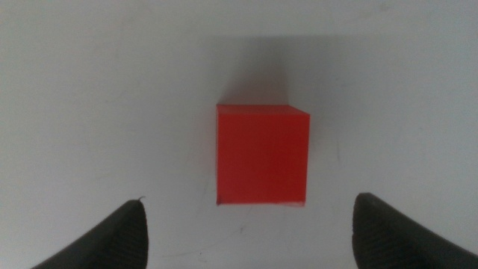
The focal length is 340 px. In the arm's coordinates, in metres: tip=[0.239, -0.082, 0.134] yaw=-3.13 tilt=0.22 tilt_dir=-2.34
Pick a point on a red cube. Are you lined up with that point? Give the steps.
Red cube: pixel (261, 153)
Going straight down, the gripper lands at: (230, 175)
Error right in the picture ≈ 0.016 m
Error up in the picture ≈ 0.010 m
Picture right, in the arm's axes = (cos(yaw), sin(yaw)) = (cos(-3.13), sin(-3.13)) = (-1.000, -0.012)
Picture up, in the arm's axes = (-sin(yaw), cos(yaw)) = (0.012, -1.000)
Move = error right · picture right + error up · picture up = 0.016 · (-1.000, -0.012) + 0.010 · (0.012, -1.000) = (-0.016, -0.010) m
Goal = tip + move = (0.239, -0.082) + (-0.016, -0.010) = (0.223, -0.092) m
Distance to move = √((-0.016)² + (-0.010)²) = 0.019 m
Lined up (within 0.02 m)? 0.019 < 0.02, so yes
